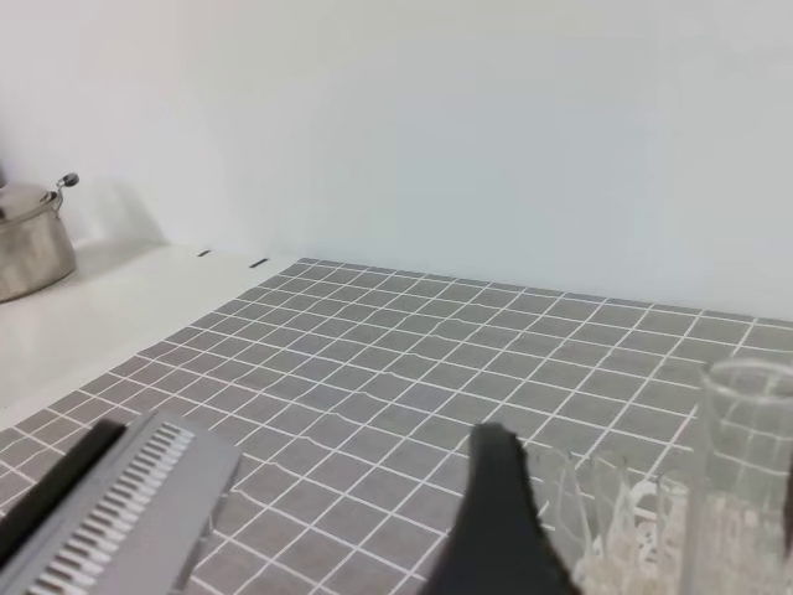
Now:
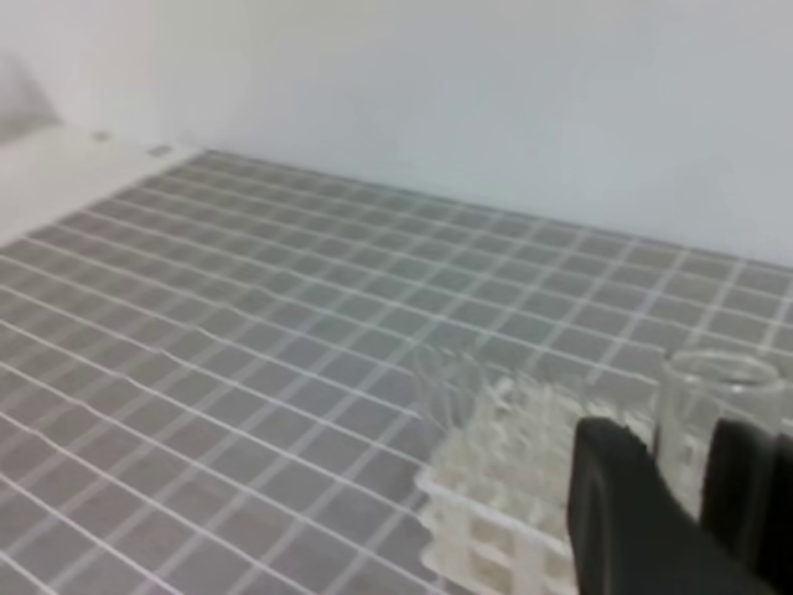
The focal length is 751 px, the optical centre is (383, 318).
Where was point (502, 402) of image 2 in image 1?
[640, 509]
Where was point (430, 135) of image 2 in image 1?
[523, 227]
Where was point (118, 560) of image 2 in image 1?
out of view
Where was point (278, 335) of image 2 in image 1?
[386, 440]
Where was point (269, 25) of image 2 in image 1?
[357, 137]
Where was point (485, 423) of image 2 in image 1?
[627, 534]
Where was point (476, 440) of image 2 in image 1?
[618, 554]
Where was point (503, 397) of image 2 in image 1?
[640, 503]
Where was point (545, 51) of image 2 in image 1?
[638, 136]
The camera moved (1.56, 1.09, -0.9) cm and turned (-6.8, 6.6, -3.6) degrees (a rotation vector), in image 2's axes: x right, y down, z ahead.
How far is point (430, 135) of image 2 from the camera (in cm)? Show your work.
Same point in image 1: (523, 227)
Lens distortion: small
Corrected for the turn = (523, 227) rotated by (6.8, -6.6, 3.6) degrees = (445, 143)
Parallax in x = 445 - 430 = 15 px
Pixels from centre = 445 - 383 = 62 px
Depth = (focal length × move right - pixels from centre × move ahead) / parallax = (751 × 1.56 - 62 × (-0.9)) / 15 = (1171.56 - (-55.8)) / 15 = 1227.36 / 15 = 81.8 cm
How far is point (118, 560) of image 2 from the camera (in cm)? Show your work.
Same point in image 1: out of view, so can't triangulate
Depth ≈ 44.6 cm
